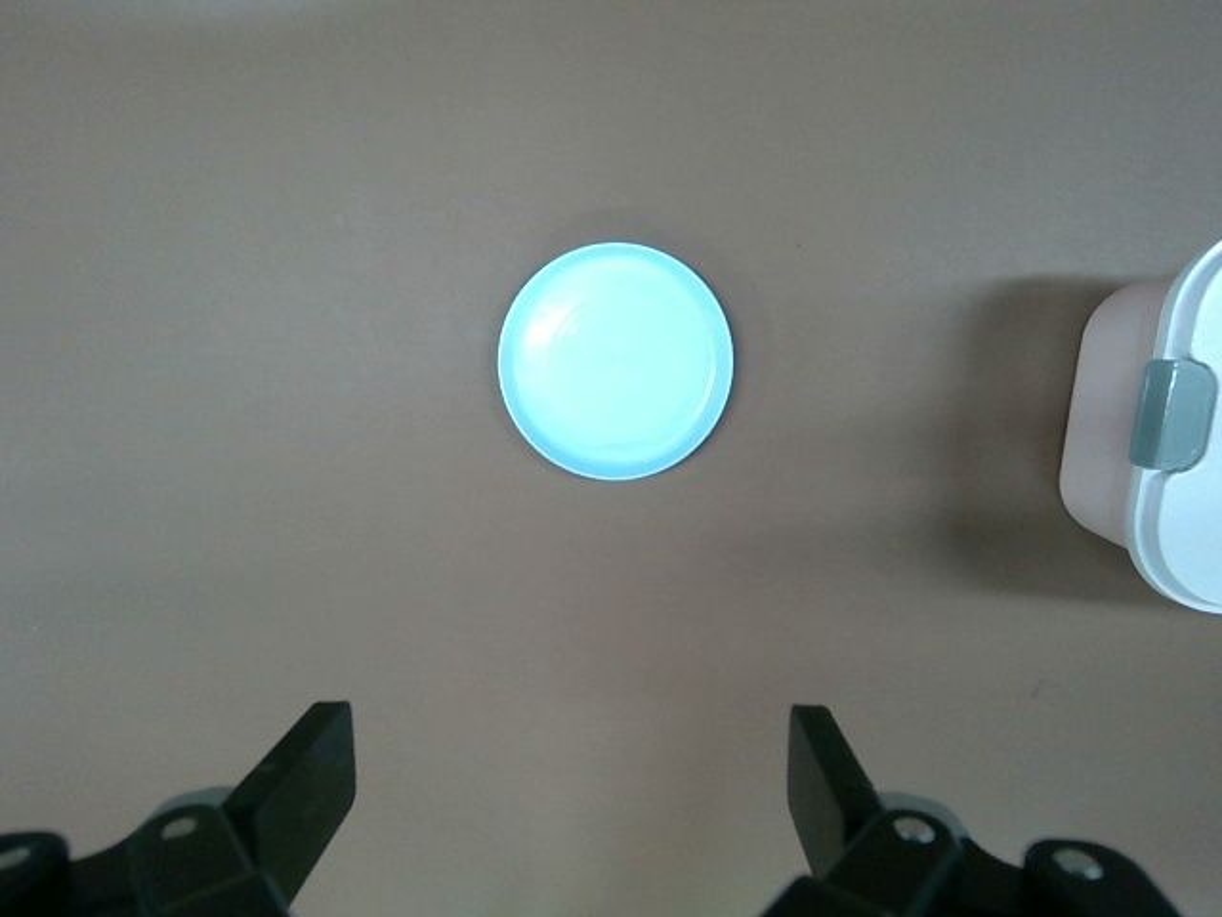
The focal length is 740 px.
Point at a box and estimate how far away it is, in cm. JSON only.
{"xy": [1169, 426], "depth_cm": 43.3}
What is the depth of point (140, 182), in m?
0.597
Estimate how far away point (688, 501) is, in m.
0.612
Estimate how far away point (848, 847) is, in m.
0.108
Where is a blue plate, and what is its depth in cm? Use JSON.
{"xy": [615, 362], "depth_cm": 59.4}
